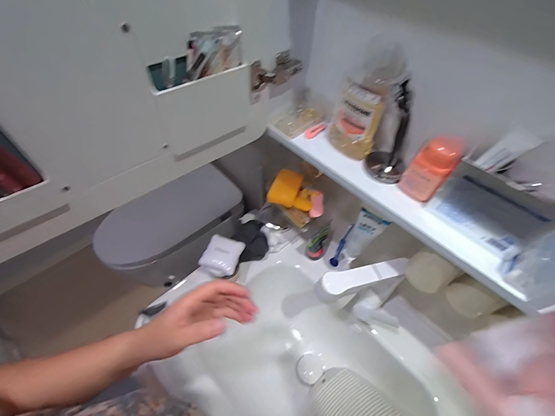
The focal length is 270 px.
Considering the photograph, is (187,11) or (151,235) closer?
(187,11)

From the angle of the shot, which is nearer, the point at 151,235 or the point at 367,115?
the point at 367,115

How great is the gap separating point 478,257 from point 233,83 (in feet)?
1.35

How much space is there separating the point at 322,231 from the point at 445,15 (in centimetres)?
49.8

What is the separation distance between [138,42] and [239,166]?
85.4 centimetres

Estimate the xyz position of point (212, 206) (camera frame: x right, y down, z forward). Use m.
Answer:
(-0.294, -0.009, 1.214)

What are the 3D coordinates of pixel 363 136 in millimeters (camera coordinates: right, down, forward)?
(132, -111, 415)

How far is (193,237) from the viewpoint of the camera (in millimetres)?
1240

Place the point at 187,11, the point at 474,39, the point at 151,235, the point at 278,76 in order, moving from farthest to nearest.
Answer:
the point at 151,235, the point at 474,39, the point at 278,76, the point at 187,11

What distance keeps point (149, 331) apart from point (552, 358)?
0.35 metres

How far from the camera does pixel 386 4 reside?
19.30 inches

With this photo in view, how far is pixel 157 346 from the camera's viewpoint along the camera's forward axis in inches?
11.86

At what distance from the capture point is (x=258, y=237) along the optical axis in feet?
2.30

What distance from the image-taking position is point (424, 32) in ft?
1.75

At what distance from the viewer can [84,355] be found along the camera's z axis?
31.6cm

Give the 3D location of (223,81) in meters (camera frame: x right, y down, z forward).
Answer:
(-0.071, -0.166, 0.352)

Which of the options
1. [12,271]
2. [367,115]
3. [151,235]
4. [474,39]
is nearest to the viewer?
[367,115]

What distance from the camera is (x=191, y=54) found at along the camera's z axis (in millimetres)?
317

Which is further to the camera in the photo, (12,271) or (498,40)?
(12,271)

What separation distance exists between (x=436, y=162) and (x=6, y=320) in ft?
6.83

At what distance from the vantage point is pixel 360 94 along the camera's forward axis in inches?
14.61

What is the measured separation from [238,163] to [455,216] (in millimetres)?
868

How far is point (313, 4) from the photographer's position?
407 mm
